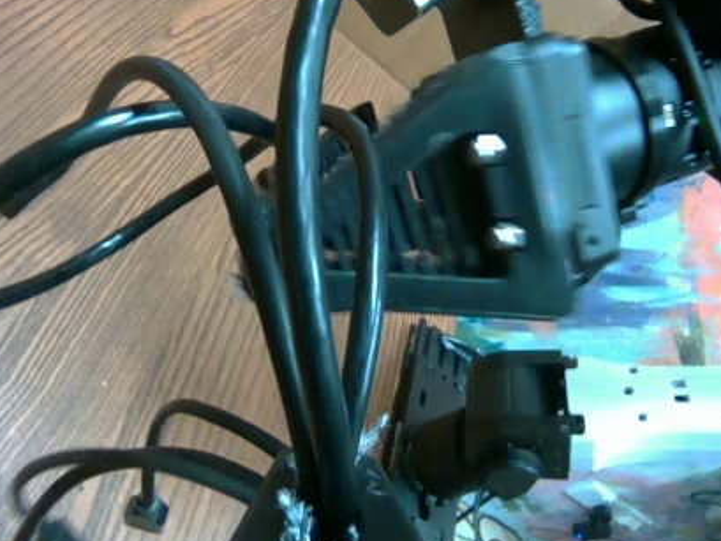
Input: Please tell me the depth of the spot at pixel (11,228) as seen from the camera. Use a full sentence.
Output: The scene depth at the spot at pixel (11,228) is 38.3 centimeters.
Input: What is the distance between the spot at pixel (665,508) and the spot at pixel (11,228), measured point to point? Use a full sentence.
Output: Between the spot at pixel (665,508) and the spot at pixel (11,228), the distance is 154.6 centimeters.
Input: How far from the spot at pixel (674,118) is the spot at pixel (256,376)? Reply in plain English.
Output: Straight-line distance, the spot at pixel (256,376) to the spot at pixel (674,118): 34.5 centimeters.
